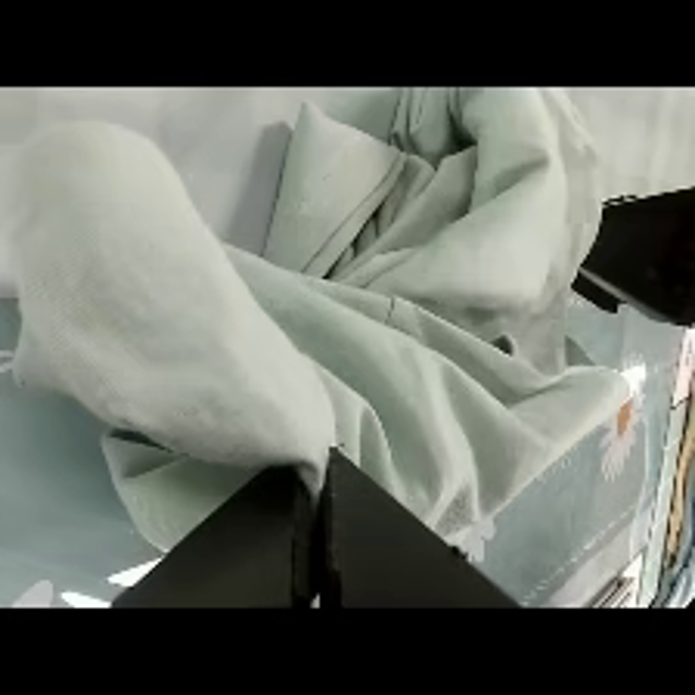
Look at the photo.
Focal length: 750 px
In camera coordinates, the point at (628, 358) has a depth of 65.6 cm.
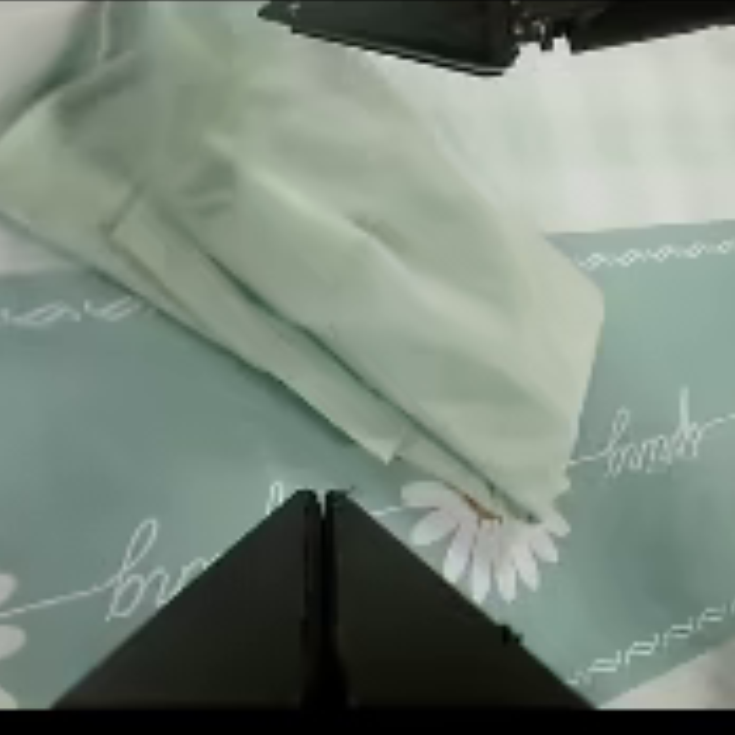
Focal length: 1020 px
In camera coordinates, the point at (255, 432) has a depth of 45.4 cm.
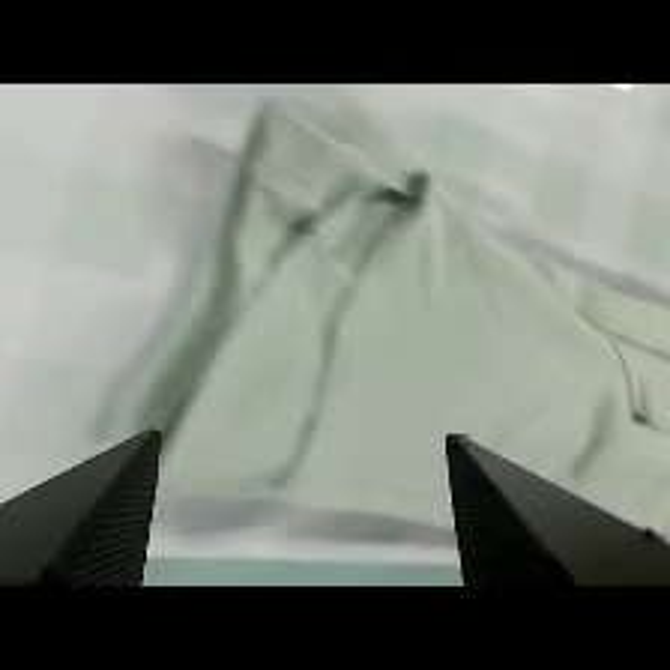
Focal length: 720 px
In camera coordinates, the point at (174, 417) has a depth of 31.1 cm.
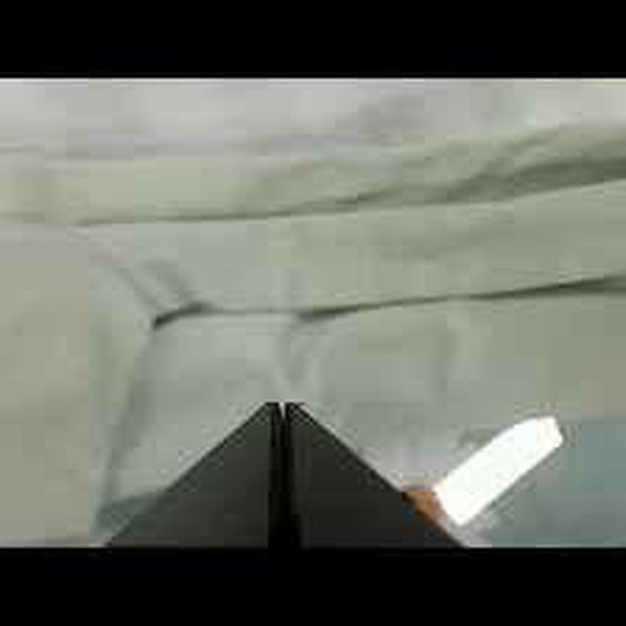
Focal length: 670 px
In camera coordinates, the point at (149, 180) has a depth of 31.5 cm.
